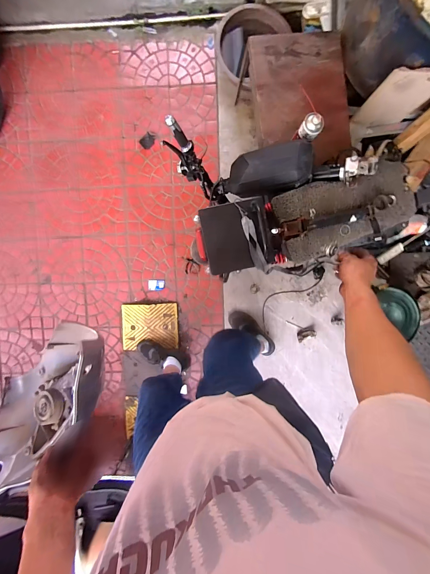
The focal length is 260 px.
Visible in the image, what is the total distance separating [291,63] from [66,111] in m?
1.14

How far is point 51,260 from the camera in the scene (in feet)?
4.57

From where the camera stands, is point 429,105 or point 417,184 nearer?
point 429,105

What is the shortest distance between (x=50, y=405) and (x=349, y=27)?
5.483 ft

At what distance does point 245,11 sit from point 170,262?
4.300 ft

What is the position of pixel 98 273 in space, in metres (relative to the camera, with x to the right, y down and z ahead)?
(-0.629, -0.071, 1.376)

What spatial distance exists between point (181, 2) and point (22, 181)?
1.19 meters

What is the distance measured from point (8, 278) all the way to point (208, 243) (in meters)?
1.30

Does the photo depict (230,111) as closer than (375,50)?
No

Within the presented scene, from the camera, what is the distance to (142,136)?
1317 mm

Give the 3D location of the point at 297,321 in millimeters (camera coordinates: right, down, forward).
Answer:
(446, 189, 1386)

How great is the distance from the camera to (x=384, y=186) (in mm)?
832

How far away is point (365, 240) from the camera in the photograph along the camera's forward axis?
864 millimetres

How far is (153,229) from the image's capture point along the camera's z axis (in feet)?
4.37

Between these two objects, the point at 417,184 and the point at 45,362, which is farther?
the point at 417,184

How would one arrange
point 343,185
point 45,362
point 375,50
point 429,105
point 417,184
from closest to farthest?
point 45,362 < point 343,185 < point 375,50 < point 429,105 < point 417,184

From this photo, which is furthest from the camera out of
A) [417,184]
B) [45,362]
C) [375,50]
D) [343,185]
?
[417,184]

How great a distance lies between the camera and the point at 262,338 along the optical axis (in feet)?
4.07

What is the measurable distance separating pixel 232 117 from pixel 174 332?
115.1 cm

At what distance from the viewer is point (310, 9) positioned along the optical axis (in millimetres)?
1217

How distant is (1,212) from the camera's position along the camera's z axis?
1361 mm

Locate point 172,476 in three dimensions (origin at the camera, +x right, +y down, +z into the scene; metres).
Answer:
(-0.056, 0.247, 0.334)

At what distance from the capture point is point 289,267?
879 mm
